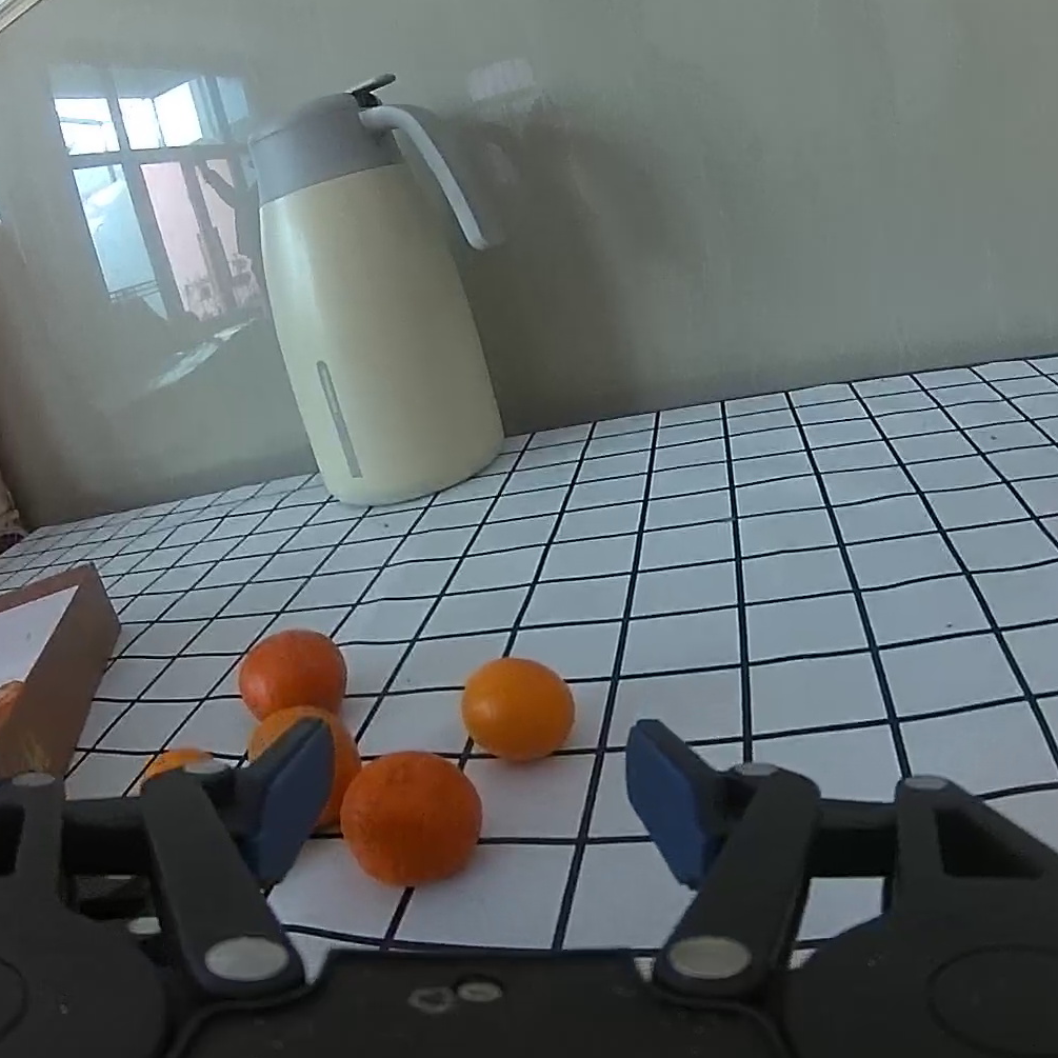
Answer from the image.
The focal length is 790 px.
Is the round orange at x=514, y=706's width under 8 cm? Answer: Yes
When you look at this picture and think about how far things are from the camera, which would you say is nearer, the orange-brown fruit at x=292, y=669 or the cream thermos jug? Answer: orange-brown fruit
Between the round orange at x=514, y=706 and the orange-brown fruit at x=292, y=669, how far is it (cm)? Answer: 9.4
